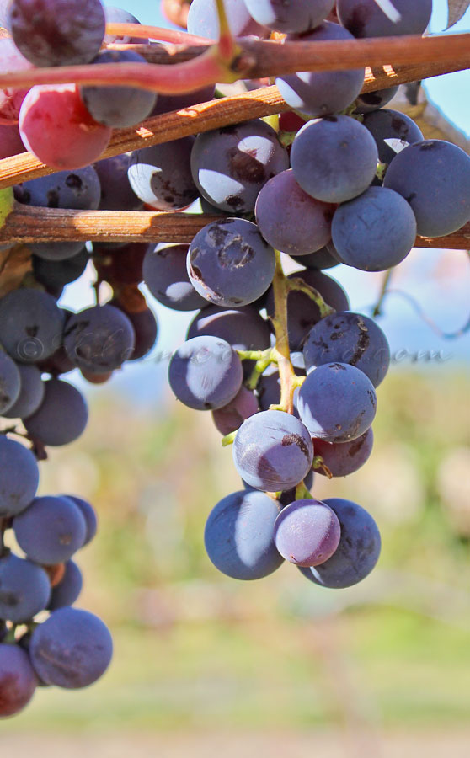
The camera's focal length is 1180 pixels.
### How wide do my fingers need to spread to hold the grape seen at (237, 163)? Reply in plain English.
The physical width of the grape seen at (237, 163) comes out to 1.5 cm.

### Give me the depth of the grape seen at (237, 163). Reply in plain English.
The range from the camera to the grape seen at (237, 163) is 18.2 cm.

